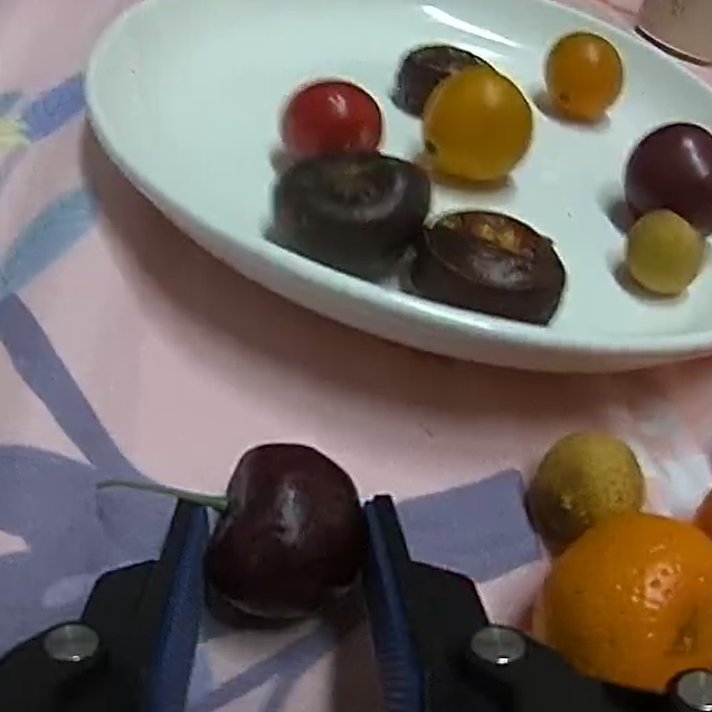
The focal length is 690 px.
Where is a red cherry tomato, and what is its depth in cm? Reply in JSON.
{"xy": [333, 116], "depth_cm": 19.3}
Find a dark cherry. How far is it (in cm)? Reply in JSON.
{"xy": [290, 535], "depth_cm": 11.0}
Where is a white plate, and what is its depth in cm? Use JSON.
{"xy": [197, 70], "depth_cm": 24.5}
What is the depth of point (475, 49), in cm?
29.5
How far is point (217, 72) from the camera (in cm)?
25.1
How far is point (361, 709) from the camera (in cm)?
11.5
